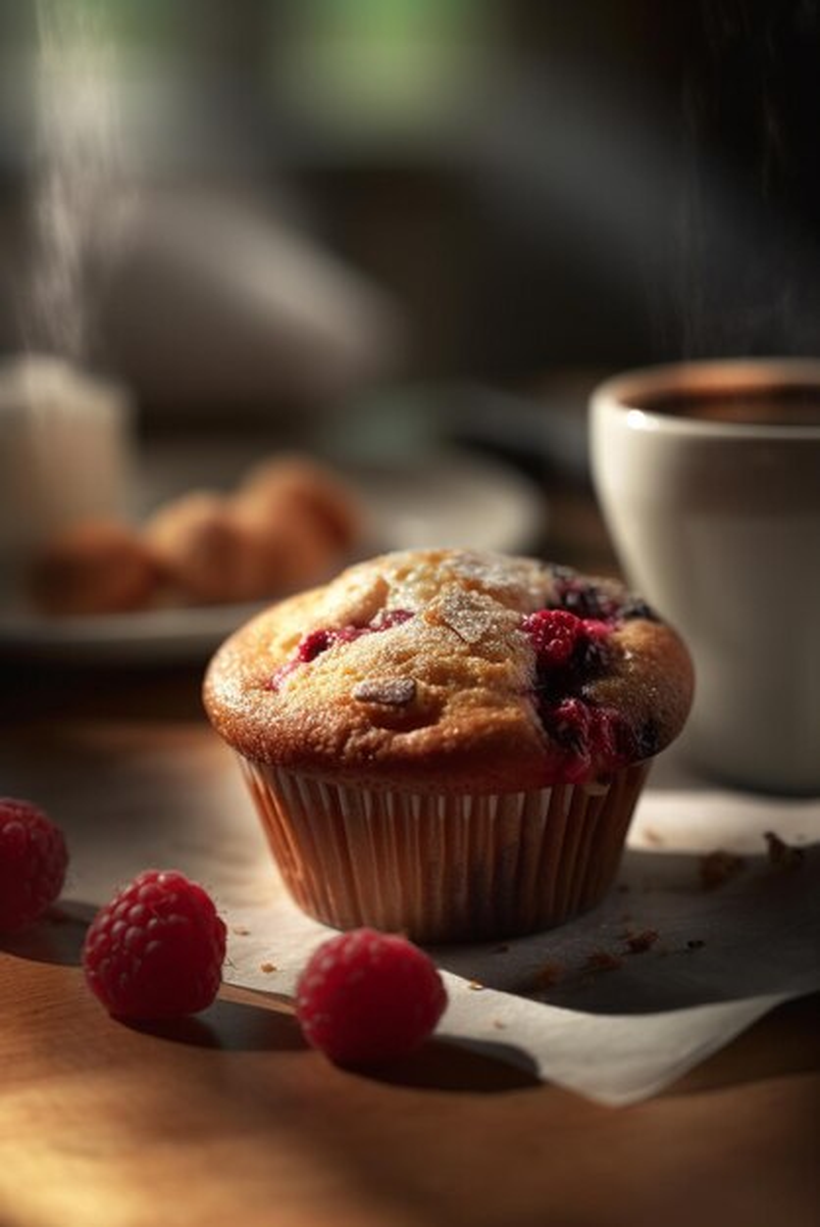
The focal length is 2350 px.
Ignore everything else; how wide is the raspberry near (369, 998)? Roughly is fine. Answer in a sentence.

It's about 0.02 meters across.

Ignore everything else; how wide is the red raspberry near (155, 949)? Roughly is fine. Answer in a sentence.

It's about 0.02 meters across.

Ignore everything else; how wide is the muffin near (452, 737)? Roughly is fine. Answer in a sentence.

It's about 0.07 meters across.

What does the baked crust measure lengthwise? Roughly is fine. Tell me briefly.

Around 0.07 meters long.

